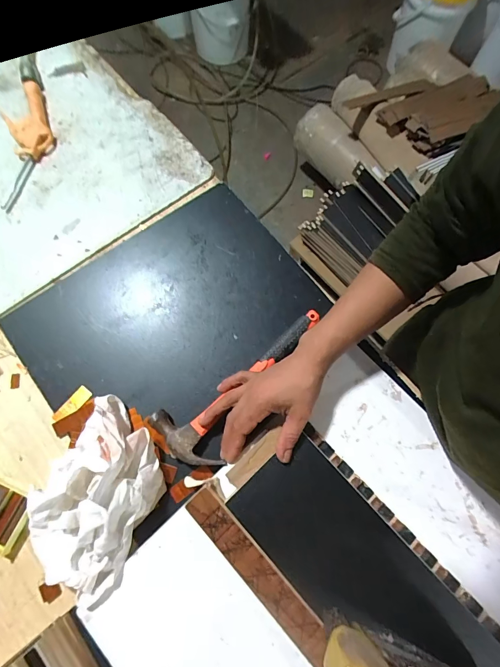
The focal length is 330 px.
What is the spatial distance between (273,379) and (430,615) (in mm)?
283

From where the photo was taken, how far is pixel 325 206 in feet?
3.664

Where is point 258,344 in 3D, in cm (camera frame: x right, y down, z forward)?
(1.2, 1.6, 45.9)

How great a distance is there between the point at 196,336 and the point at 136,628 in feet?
1.068

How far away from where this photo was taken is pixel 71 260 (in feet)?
1.572

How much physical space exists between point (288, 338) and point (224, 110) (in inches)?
56.32

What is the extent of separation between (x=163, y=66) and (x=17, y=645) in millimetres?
1758

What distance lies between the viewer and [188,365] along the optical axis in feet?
1.454

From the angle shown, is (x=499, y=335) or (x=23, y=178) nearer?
(x=499, y=335)

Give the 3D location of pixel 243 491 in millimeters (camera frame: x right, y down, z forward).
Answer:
(-6, 171, 359)

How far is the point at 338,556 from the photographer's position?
1.163 ft

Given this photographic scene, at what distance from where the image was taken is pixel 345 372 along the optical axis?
16.66 inches

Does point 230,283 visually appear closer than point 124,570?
No

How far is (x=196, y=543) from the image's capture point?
14.01 inches

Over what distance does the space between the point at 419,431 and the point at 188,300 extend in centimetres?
34.5

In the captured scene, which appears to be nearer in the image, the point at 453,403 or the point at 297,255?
the point at 453,403

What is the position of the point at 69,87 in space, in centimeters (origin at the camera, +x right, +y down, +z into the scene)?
(-29.1, -39.9, 55.7)

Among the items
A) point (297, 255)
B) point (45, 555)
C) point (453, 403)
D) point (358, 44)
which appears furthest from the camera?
point (358, 44)

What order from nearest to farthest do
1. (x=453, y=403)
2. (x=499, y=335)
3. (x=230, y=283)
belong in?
(x=499, y=335) → (x=453, y=403) → (x=230, y=283)

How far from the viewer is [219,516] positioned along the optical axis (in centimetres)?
34.7

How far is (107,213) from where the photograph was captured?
493 mm

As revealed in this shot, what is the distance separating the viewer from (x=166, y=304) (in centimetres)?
46.8

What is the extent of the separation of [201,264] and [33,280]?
0.231 meters
